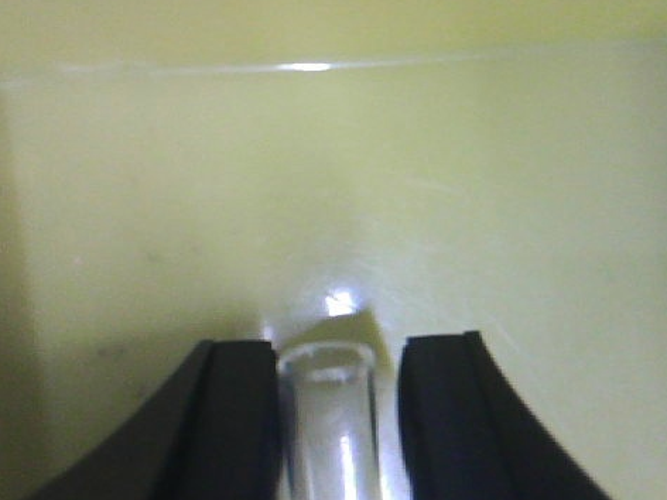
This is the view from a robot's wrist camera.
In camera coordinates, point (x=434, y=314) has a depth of 155 mm.
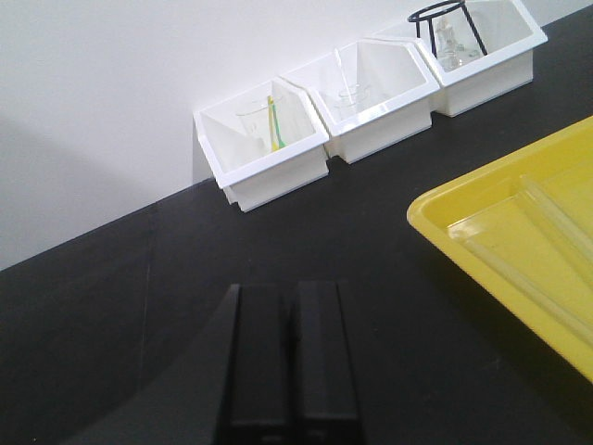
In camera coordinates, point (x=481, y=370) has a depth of 281 mm.
